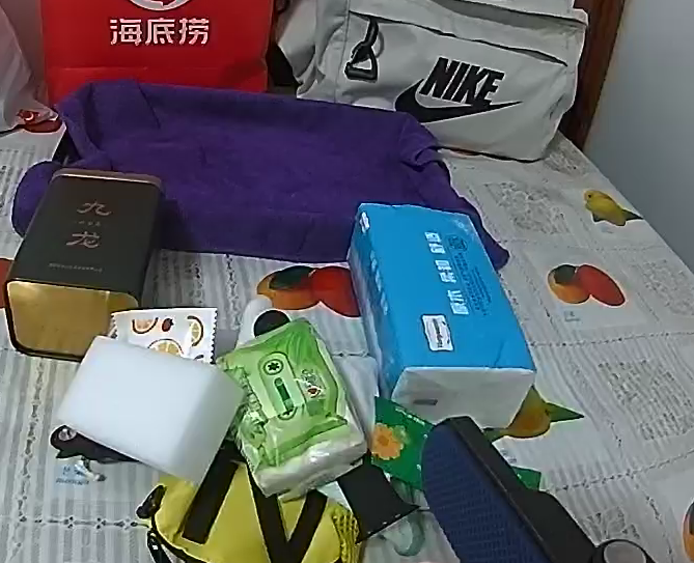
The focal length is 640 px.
Prompt: Please give distance of the point at (587,418) from the point at (253,119). Measure in cm. Leave out the unit.
Response: 41.6

Prompt: What's the spatial distance between the point at (194,549) and the point at (545,187)? Measure in cm. Leave out the unit.
Response: 54.7

Prompt: How distant is the point at (148,240) from the point at (75,162)? Measure in cm. Leave out the unit.
Response: 17.0

